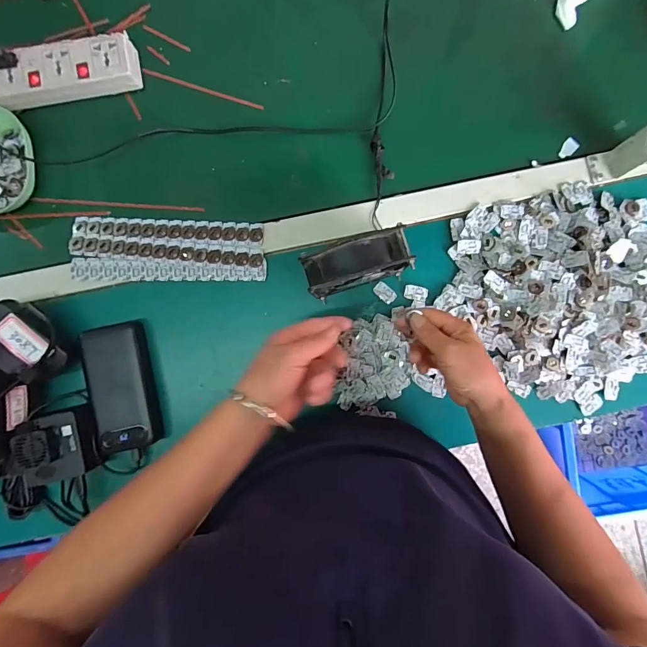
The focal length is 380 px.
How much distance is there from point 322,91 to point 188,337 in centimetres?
37.8

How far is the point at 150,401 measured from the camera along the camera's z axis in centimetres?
51.1

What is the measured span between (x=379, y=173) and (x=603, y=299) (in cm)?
33.3

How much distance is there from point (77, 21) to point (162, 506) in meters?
0.620

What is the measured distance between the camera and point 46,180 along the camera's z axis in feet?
1.704

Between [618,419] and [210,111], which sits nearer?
[210,111]

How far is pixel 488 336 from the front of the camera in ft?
1.576

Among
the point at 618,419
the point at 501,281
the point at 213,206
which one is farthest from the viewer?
the point at 618,419

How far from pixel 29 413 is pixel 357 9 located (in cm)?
67.7

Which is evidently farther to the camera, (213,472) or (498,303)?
(498,303)

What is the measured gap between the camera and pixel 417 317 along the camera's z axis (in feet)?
1.315

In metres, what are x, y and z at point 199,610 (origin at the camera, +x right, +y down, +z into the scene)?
(-0.060, 0.142, 0.202)

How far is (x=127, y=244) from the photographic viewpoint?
513mm

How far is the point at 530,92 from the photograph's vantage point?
20.65 inches

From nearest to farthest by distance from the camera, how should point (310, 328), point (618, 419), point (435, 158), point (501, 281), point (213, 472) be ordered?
point (213, 472) < point (310, 328) < point (501, 281) < point (435, 158) < point (618, 419)

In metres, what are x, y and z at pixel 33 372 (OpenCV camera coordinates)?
(-0.333, 0.054, 0.471)

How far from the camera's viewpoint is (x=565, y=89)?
50.1cm

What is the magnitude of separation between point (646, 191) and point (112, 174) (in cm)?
70.1

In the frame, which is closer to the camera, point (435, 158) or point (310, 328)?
point (310, 328)

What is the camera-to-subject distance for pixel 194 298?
0.506 m

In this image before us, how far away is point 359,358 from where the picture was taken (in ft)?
1.578

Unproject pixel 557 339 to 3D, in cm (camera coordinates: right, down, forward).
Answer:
(30.2, 1.9, 46.0)

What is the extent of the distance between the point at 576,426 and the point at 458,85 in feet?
2.243
